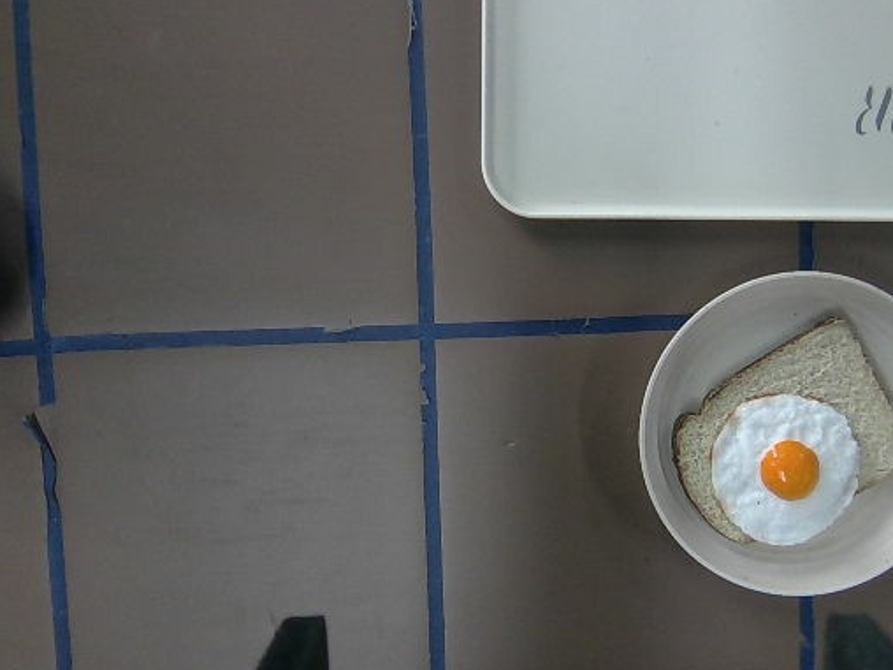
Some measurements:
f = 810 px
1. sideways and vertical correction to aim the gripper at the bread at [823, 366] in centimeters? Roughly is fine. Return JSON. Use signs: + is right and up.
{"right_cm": 18, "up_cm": 1}
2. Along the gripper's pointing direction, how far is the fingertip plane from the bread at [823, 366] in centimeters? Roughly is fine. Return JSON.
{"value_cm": 34}
